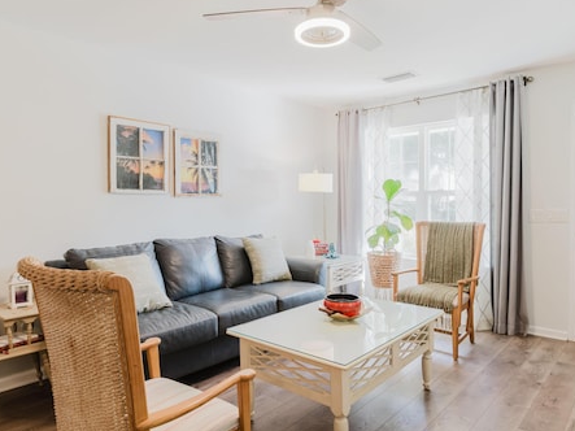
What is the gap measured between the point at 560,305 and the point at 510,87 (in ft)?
6.46

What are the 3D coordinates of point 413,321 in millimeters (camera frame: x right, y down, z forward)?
(749, 630, 2331)

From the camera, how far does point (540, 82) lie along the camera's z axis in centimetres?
350

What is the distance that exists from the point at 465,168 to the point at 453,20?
1.70 meters

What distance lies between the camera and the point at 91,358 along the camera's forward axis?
3.67 ft

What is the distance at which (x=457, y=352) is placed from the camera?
2.96m

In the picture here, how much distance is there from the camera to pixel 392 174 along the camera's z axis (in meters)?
4.56

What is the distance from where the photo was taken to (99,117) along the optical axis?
3116 millimetres

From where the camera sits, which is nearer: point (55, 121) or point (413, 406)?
point (413, 406)

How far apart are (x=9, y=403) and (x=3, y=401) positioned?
0.18 feet

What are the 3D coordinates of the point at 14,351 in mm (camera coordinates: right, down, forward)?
(-1558, 781, 2325)

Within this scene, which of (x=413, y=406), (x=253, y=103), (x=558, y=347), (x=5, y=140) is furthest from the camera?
(x=253, y=103)

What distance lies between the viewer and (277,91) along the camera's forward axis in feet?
14.2

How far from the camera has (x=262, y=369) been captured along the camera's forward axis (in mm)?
2111

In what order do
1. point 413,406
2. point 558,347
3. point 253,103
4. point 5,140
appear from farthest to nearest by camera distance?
point 253,103 > point 558,347 > point 5,140 > point 413,406

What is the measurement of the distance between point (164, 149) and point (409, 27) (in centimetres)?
213

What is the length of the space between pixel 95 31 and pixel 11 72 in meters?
0.59

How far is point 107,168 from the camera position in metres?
3.15

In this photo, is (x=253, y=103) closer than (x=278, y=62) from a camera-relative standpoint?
No

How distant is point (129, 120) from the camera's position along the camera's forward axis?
128 inches

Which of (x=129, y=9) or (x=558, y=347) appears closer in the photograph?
(x=129, y=9)

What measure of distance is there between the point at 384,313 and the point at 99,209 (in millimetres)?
2228

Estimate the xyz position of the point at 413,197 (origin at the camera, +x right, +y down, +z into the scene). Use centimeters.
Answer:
(139, -19, 439)
